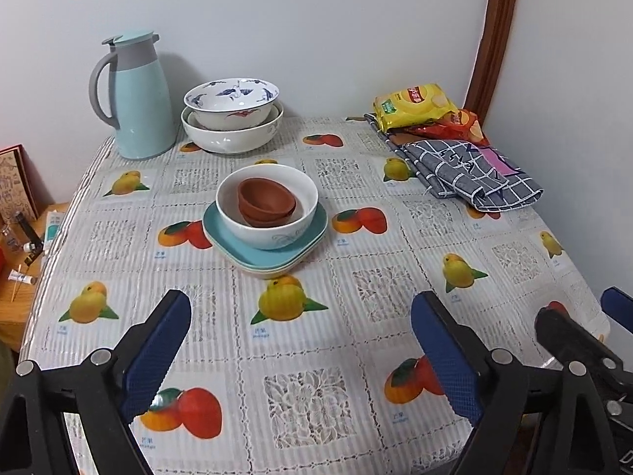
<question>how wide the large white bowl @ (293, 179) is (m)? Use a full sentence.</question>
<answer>A grasp on the large white bowl @ (293, 179) requires a jaw opening of about 0.118 metres.</answer>
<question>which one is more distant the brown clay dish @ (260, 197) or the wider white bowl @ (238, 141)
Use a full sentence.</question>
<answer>Comparing how far the brown clay dish @ (260, 197) and the wider white bowl @ (238, 141) are from the camera, the farther is the wider white bowl.</answer>
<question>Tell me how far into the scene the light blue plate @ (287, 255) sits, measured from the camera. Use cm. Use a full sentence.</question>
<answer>The light blue plate @ (287, 255) lies at roughly 35.4 centimetres from the camera.</answer>
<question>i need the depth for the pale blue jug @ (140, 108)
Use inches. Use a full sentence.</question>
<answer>Relative to the camera, the pale blue jug @ (140, 108) sits at a depth of 18.3 inches.</answer>
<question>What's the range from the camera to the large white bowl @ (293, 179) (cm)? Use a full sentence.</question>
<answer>The estimated depth of the large white bowl @ (293, 179) from the camera is 39.4 centimetres.</answer>
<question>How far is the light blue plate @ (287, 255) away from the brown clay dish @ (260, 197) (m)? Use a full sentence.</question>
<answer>The Euclidean distance from the light blue plate @ (287, 255) to the brown clay dish @ (260, 197) measures 0.086 metres.</answer>
